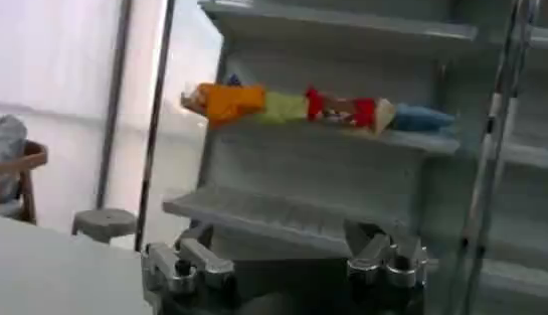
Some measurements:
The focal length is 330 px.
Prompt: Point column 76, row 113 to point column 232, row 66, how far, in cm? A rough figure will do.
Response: 106cm

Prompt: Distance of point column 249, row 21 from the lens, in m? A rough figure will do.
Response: 1.18m

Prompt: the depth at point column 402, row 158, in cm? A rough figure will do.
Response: 134cm

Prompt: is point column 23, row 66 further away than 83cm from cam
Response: yes

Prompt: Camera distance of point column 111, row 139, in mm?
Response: 1863mm

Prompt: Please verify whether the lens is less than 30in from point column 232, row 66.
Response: no

